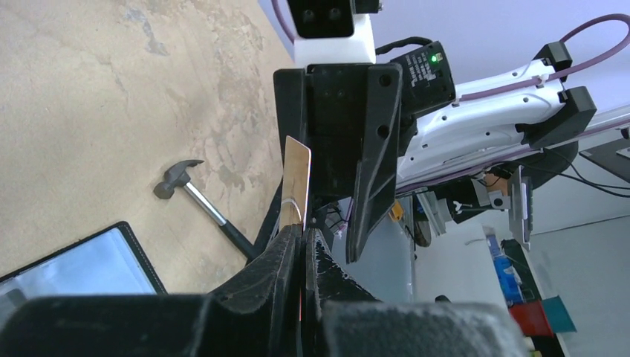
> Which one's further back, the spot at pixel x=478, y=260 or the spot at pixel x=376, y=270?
the spot at pixel x=478, y=260
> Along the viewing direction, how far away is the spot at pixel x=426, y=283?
roughly 3.00 m
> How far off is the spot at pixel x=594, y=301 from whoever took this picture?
roughly 2.37 m
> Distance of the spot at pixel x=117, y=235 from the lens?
roughly 0.26 m
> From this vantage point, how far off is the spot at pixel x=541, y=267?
roughly 2.70 m
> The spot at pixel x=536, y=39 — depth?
roughly 0.63 m
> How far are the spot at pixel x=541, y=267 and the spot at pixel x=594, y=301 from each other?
roughly 0.41 m
